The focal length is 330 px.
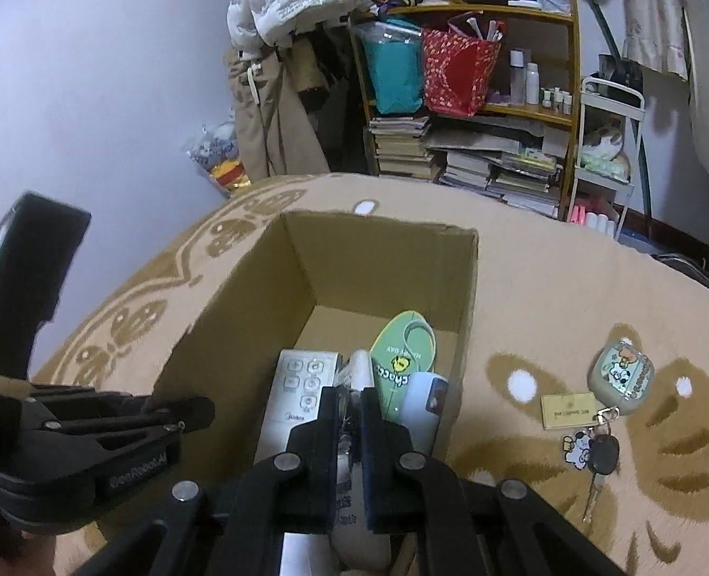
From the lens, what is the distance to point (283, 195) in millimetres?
537

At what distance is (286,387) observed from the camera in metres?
0.238

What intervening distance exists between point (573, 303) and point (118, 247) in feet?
4.288

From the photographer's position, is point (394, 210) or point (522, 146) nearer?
point (394, 210)

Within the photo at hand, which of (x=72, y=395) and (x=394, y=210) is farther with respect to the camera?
(x=394, y=210)

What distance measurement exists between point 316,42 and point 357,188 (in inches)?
33.44

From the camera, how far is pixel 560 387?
0.218m

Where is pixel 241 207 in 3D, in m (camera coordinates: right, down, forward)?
(-0.198, -0.146, 0.548)

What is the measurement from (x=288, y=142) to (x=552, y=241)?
1.003 metres

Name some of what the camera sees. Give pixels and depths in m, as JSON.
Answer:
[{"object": "green tag", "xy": [399, 358], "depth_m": 0.243}]

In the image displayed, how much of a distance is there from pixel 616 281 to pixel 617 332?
3.08 inches

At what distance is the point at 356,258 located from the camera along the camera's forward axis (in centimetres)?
24.9

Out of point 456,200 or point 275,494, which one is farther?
point 456,200

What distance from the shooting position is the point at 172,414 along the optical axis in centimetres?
14.4

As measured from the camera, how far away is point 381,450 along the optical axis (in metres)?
0.082

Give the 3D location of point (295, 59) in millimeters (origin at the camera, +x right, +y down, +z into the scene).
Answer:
(-194, -783, 912)

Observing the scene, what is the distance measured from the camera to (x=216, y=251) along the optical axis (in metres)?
0.445

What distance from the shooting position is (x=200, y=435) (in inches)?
6.97
